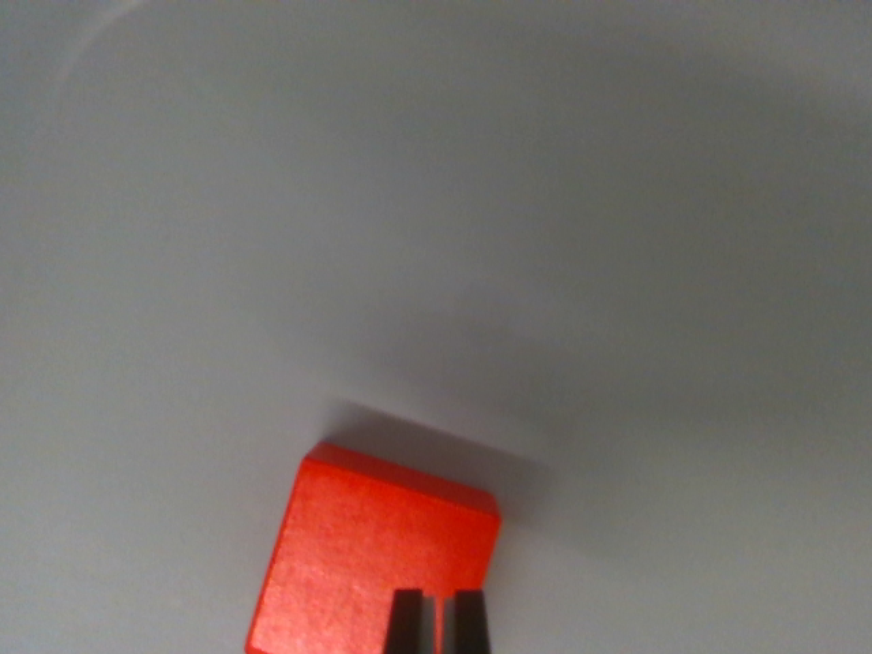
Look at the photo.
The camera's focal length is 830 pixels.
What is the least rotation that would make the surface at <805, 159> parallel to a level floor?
0°.
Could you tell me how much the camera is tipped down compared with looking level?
89°.
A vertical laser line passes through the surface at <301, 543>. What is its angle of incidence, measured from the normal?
1°.
